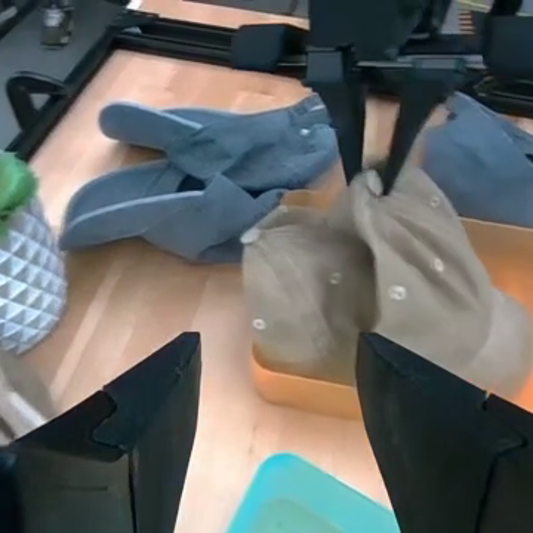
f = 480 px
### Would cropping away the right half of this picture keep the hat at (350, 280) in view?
No.

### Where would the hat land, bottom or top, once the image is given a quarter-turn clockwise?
Bottom.

